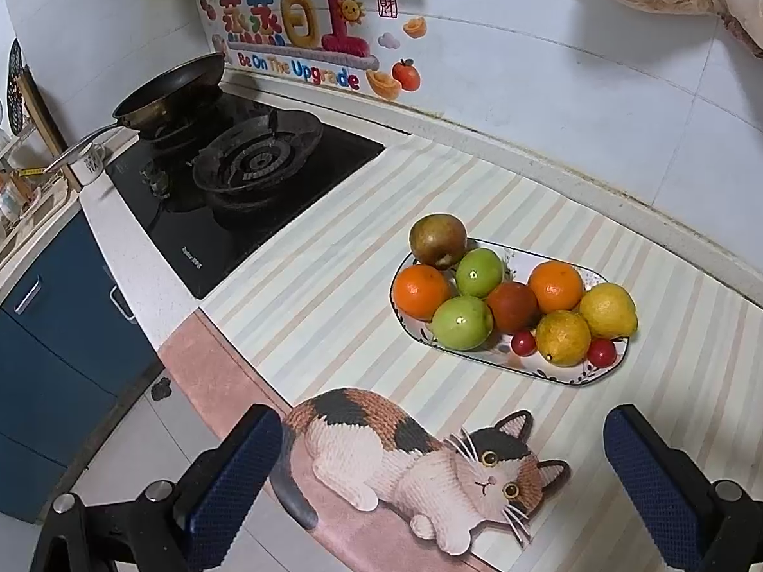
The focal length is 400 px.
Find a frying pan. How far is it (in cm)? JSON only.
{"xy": [161, 100], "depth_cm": 61.2}
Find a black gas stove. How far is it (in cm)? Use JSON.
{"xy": [211, 184], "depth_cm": 58.1}
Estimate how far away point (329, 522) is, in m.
0.328
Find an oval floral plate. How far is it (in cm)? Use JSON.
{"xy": [496, 352], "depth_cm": 42.1}
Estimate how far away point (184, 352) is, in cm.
43.7
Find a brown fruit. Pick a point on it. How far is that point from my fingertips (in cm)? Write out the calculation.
Where the fingertips would meet: at (440, 395), depth ≈ 13.1 cm
Brown fruit: at (514, 305), depth ≈ 40.5 cm
Forward = object depth − fingertip depth = 40.5 − 13.1 = 27.4 cm
Right of the fingertips ≈ 7.6 cm
Down from the fingertips ≈ -2.1 cm
Straight-line distance = √(forward² + right² + down²) = √(27.4² + 7.6² + (-2.1)²) = 28.5 cm
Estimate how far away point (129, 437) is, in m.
1.085
